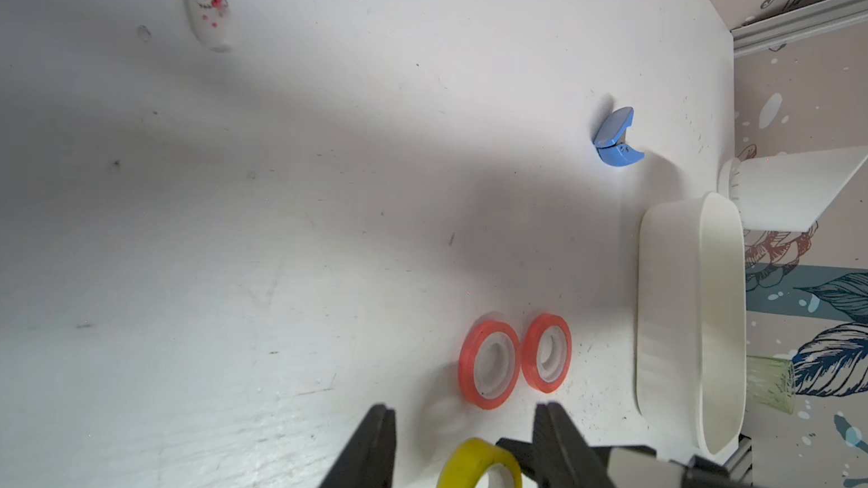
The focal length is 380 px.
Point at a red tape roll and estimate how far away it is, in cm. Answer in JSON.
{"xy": [547, 343], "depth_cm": 29.9}
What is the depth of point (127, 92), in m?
0.14
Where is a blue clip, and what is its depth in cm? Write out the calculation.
Location: (617, 154)
Opposite edges: (610, 114), (623, 166)
Span in the image = √((623 - 610)² + (166 - 114)²) = 54 px
Real span ≈ 4.9 cm
Distance = focal length × real span / span in the image = 380 × 4.9 / 54 = 34.5 cm
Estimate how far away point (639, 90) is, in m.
0.44
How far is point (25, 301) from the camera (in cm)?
11.9
